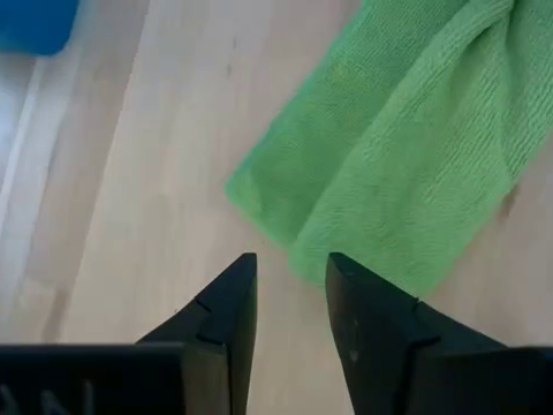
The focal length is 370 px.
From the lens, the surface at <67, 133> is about 10.4 inches away.
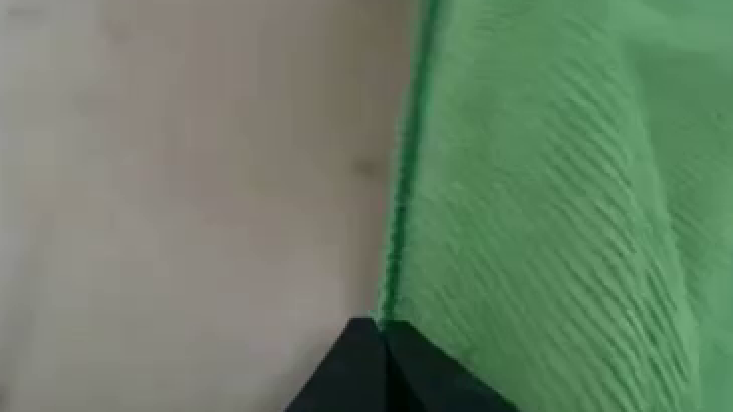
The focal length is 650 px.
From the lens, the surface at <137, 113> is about 4.6 inches away.
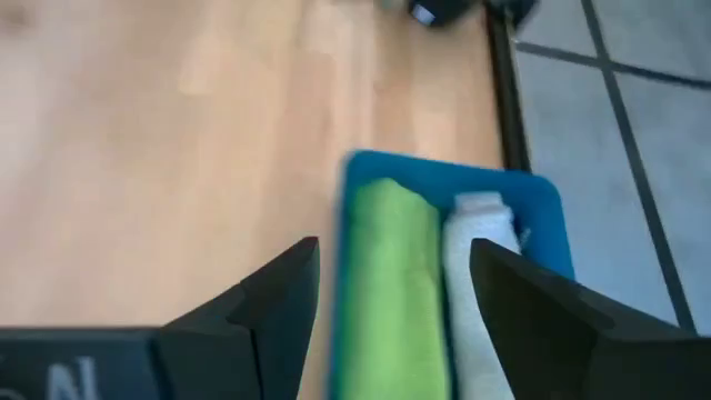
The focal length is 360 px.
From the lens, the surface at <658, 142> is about 62.9 inches away.
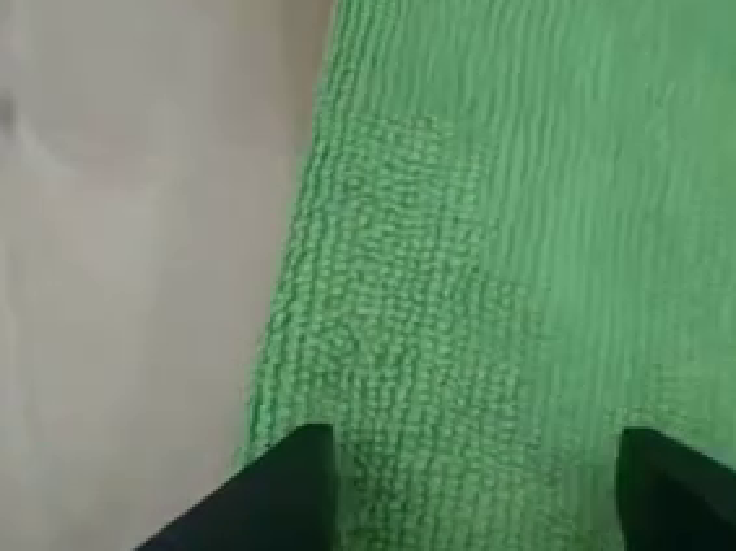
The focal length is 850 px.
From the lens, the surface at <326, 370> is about 4.7 inches away.
